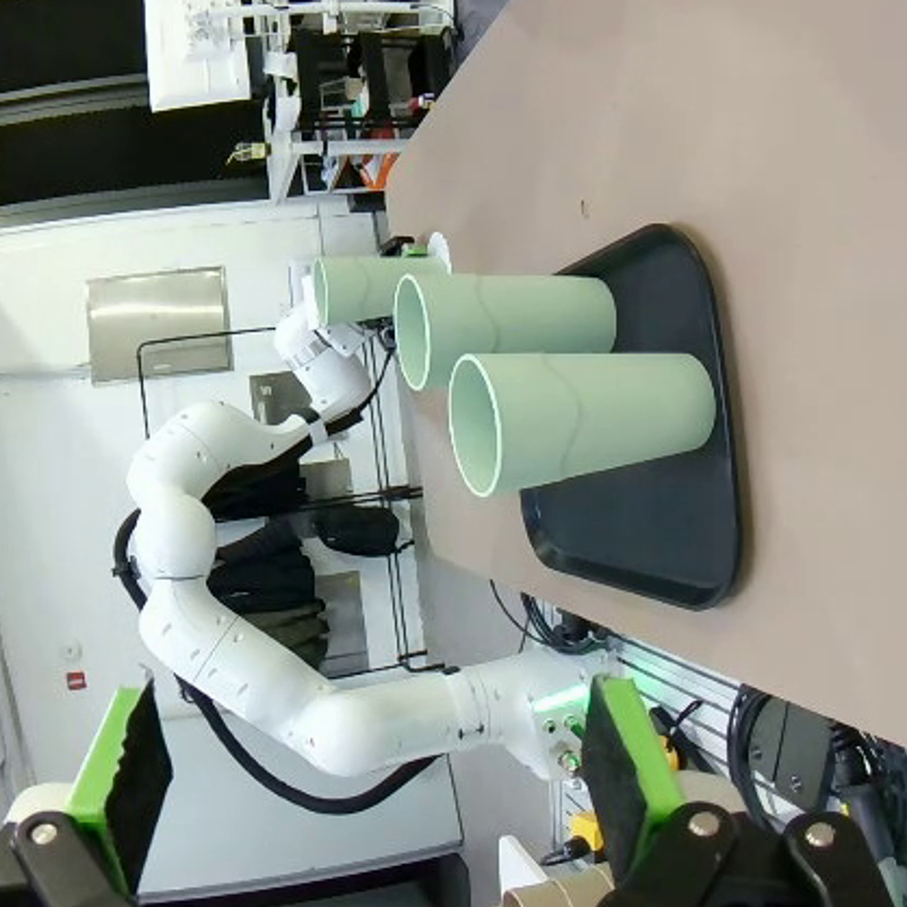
<question>Is the cup narrow enough for the fingers, given they open to 4 inches?
Options: Yes | No</question>
<answer>Yes</answer>
<question>To place the tray at pixel column 649, row 528 at the horizontal centre of the image, should we move it left or right?
Options: left | right</question>
<answer>left</answer>
